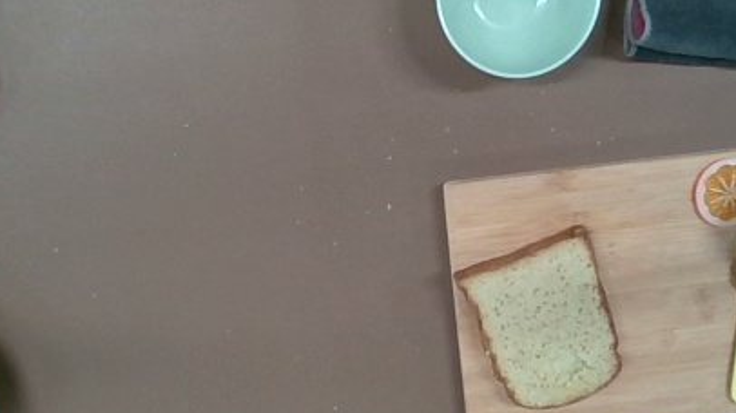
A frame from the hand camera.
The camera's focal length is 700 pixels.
- Identify the smaller object in real life: the bread slice at column 539, row 299 or the orange slice at column 727, row 189.
Options: the orange slice | the bread slice
- the orange slice
- Seen from the wrist camera, is moving the wooden cutting board at column 668, row 263 toward the bread slice at column 539, row 299 a move to the right or to the left?
Options: left | right
- left
- Compared with the bread slice at column 539, row 299, is the orange slice at column 727, row 189 on the right or the left in the picture?
Options: left | right
- right
- In the photo, compared with the orange slice at column 727, row 189, is the bread slice at column 539, row 299 down or up?
Options: down | up
- down
- To get to the wooden cutting board at column 668, row 263, does the orange slice at column 727, row 189 need to travel up or down in the frame?
Options: up | down
- down
